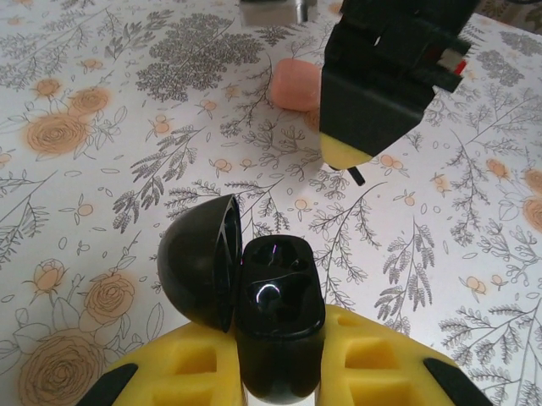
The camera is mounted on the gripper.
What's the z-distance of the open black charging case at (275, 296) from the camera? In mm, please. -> 79 mm
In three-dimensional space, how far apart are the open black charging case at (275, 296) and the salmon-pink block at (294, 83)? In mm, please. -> 252 mm
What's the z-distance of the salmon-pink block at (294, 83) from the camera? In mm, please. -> 295 mm
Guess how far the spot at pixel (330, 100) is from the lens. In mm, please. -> 181 mm
